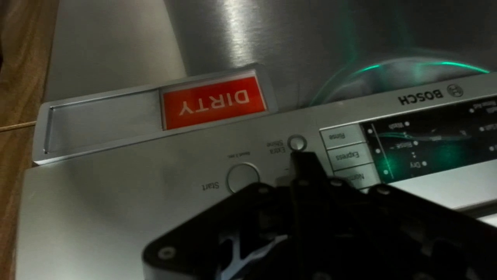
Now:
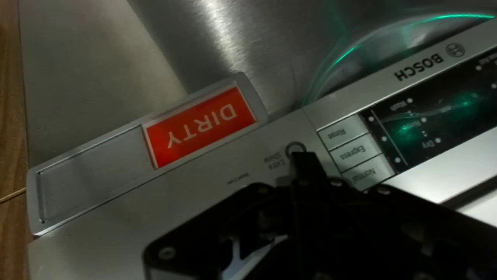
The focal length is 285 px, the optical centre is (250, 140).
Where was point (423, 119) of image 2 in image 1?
[415, 143]
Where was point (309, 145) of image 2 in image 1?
[310, 140]
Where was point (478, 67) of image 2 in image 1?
[471, 110]
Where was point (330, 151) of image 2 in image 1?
[327, 150]
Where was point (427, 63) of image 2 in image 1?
[428, 95]
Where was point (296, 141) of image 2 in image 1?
[299, 135]
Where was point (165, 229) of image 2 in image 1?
[161, 184]
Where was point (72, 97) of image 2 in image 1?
[99, 50]
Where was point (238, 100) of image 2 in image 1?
[254, 88]
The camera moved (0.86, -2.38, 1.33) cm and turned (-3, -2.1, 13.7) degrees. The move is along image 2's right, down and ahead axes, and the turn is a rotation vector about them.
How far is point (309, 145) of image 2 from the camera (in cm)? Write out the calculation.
Same point in image 1: (310, 140)
Lens distortion: small
Without the rotation = (310, 140) rotated by (3, 2.1, -13.7) degrees = (318, 110)
Disparity in y = 110 - 145 = -35 px
Pixels from centre = 110 - 140 = -30 px
Depth = (focal length * move down - pixels from centre * move ahead) / disparity = (285 * (-2.38) - (-30) * 1.33) / (-35) = (-678.3 - (-39.9)) / (-35) = -638.4 / (-35) = 18.2 cm
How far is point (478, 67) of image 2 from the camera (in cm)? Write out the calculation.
Same point in image 1: (471, 110)
Lens distortion: small
Without the rotation = (471, 110) rotated by (3, 2.1, -13.7) degrees = (475, 39)
Disparity in y = 39 - 67 = -28 px
Pixels from centre = 39 - 140 = -101 px
Depth = (focal length * move down - pixels from centre * move ahead) / disparity = (285 * (-2.38) - (-101) * 1.33) / (-28) = (-678.3 - (-134.33)) / (-28) = -543.97 / (-28) = 19.4 cm
